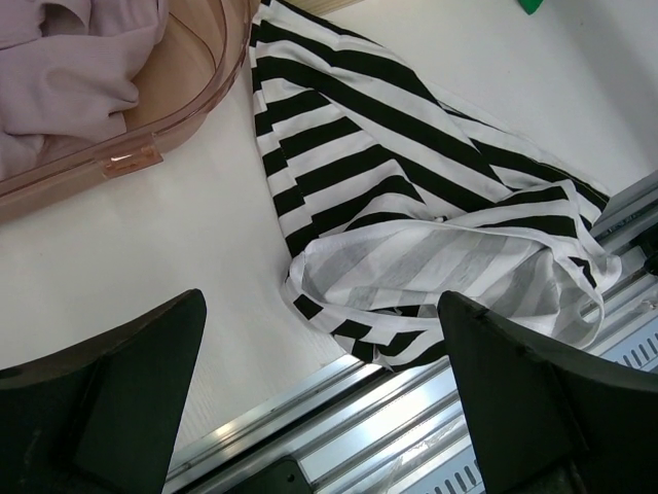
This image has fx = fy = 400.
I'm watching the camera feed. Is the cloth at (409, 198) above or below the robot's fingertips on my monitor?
The cloth at (409, 198) appears above the robot's fingertips in the picture.
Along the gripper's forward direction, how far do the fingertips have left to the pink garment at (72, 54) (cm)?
22.4 centimeters.
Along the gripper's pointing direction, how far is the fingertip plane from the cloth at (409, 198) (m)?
Approx. 0.189 meters.
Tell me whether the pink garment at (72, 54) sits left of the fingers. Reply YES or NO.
YES.
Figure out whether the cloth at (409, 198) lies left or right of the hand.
I'd say right.
